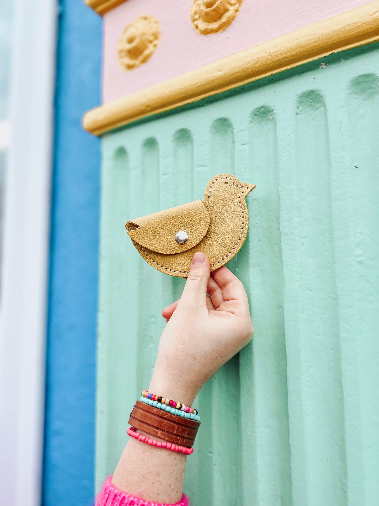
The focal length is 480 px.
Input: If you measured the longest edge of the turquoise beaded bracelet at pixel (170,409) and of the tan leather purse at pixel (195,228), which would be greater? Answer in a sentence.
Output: Comparing the real dimensions of the turquoise beaded bracelet at pixel (170,409) and the tan leather purse at pixel (195,228), the bigger is the tan leather purse.
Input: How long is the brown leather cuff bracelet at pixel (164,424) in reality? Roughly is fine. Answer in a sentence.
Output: The physical length of the brown leather cuff bracelet at pixel (164,424) comes to roughly 0.06 meters.
